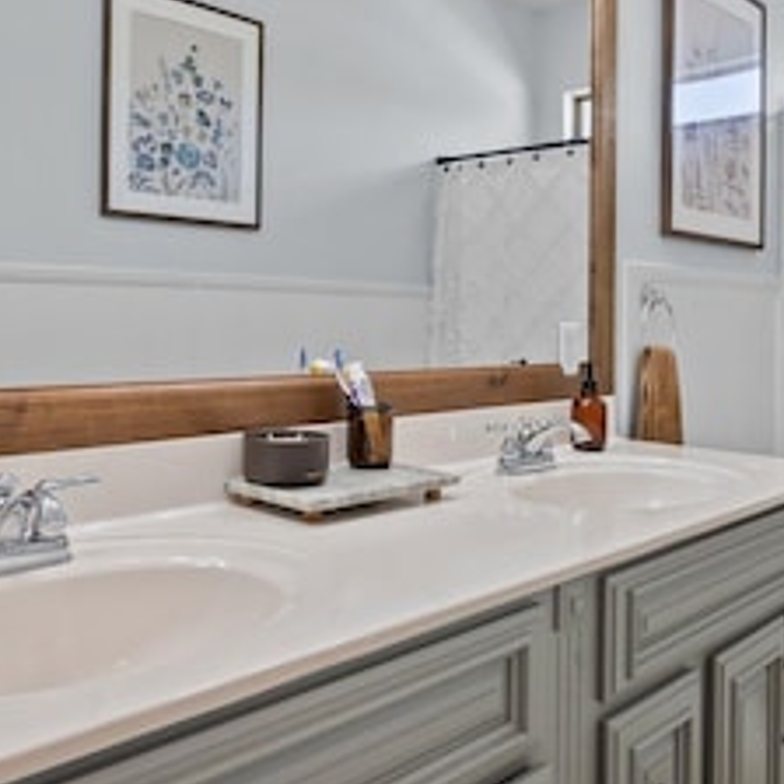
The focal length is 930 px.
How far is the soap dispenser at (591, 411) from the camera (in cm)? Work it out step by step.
Edges: (588, 359), (588, 451)
Physical size ≈ 18.5 cm
Apparent size = 451 - 359 = 92 px
Depth = focal length × physical size / apparent size = 930 × 18.5 / 92 = 187.0 cm
